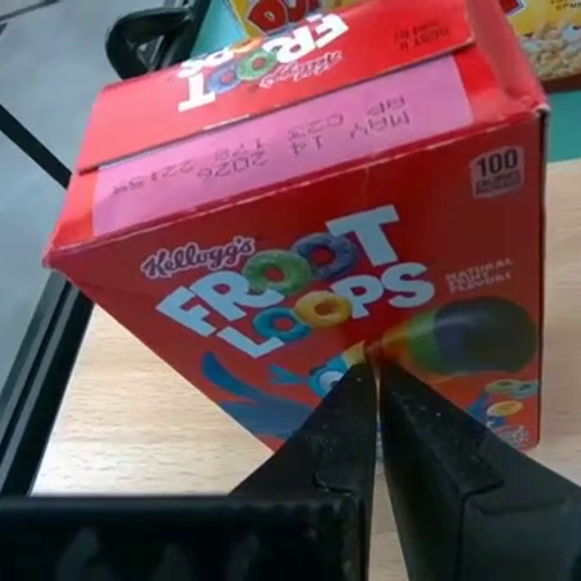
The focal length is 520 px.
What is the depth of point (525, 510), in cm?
4.4
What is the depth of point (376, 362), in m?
0.11
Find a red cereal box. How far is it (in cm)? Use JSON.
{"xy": [300, 226], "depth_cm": 7.6}
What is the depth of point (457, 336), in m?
0.10
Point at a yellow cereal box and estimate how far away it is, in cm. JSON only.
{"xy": [573, 31], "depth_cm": 24.9}
